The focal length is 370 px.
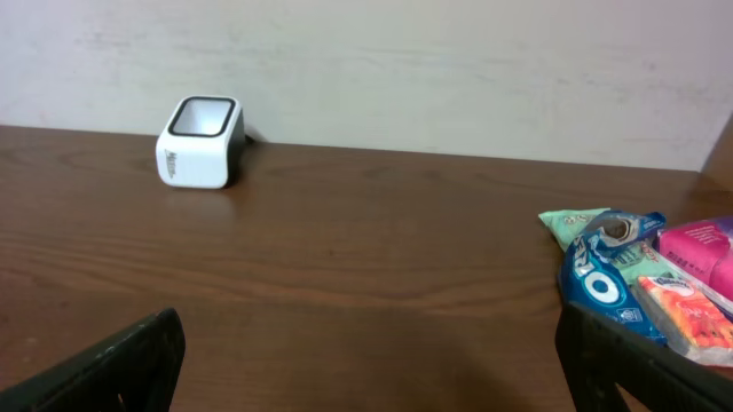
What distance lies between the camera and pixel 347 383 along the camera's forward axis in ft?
0.850

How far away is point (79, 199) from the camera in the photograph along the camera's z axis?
1.445 ft

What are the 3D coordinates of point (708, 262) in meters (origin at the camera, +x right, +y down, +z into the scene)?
(0.310, 0.052, 0.330)

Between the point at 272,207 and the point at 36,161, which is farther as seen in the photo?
the point at 36,161

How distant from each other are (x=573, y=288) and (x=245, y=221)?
33.7 cm

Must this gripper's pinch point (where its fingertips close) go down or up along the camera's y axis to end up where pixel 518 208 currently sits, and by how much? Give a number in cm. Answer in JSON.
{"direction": "up", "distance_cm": 2.9}

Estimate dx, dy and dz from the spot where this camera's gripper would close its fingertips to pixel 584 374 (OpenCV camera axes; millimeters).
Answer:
(51, 5, -10)

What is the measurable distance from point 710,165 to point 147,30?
2.960ft

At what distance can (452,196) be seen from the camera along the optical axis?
1.634ft

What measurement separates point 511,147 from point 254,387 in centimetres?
52.6

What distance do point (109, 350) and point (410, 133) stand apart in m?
0.565

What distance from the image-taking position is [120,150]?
0.560 meters

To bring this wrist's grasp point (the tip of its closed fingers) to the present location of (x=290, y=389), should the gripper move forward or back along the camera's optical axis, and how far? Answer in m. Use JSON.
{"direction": "forward", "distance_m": 0.158}

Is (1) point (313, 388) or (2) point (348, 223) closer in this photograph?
(1) point (313, 388)

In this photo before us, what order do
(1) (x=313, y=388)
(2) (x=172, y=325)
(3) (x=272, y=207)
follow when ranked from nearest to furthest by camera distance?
1. (2) (x=172, y=325)
2. (1) (x=313, y=388)
3. (3) (x=272, y=207)

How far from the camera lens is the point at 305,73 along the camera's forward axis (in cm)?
55.5

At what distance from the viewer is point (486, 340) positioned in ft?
0.976

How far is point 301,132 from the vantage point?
0.604 metres

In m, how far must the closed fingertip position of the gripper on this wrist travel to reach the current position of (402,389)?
0.190

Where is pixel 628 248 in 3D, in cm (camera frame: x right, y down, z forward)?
(25.4, 4.3, 35.3)

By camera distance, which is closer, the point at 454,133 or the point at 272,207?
the point at 272,207

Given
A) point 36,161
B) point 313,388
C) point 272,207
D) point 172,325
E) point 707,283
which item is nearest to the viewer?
point 172,325

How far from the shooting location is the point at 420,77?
0.556m

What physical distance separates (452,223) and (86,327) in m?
0.364

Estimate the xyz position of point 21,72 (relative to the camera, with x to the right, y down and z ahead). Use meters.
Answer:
(-0.529, -0.204, 0.570)

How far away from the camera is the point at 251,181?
0.502 metres

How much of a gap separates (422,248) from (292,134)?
1.051ft
